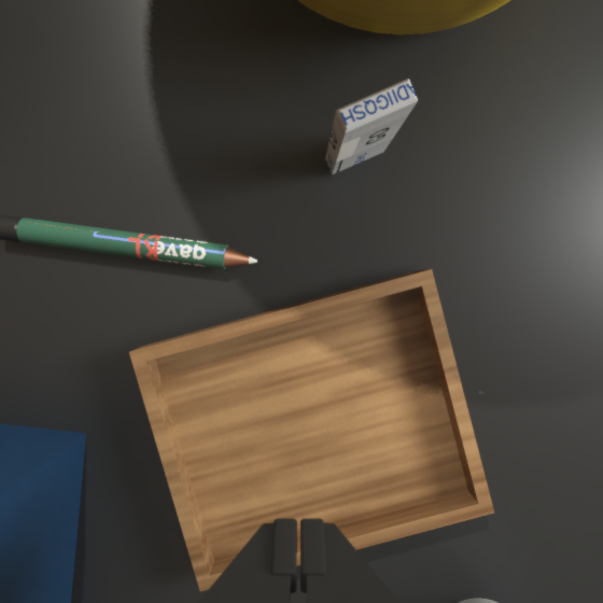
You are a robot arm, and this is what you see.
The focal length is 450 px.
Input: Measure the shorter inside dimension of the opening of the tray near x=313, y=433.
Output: 9.3 cm
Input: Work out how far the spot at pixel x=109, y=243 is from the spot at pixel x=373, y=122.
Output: 11.6 cm
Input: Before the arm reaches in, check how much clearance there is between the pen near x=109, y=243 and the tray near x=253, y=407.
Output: 2.2 cm
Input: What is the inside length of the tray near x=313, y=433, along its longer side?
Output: 11.5 cm
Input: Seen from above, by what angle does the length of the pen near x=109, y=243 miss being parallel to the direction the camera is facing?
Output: 77°
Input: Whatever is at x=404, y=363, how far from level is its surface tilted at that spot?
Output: 0°
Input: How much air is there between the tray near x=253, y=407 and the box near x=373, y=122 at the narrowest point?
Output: 5.0 cm
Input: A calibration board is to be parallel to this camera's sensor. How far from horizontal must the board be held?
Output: 3°
